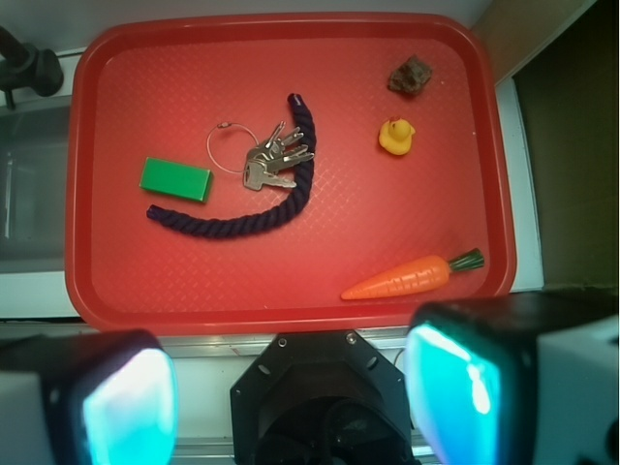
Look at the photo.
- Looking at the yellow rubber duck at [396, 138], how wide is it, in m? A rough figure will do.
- 0.03 m
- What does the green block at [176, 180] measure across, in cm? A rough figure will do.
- 3 cm
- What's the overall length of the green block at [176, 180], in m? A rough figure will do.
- 0.06 m
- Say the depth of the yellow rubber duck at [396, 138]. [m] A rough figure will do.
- 0.29 m
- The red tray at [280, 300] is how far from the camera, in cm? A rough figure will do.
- 29 cm
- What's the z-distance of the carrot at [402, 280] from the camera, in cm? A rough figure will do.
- 28 cm
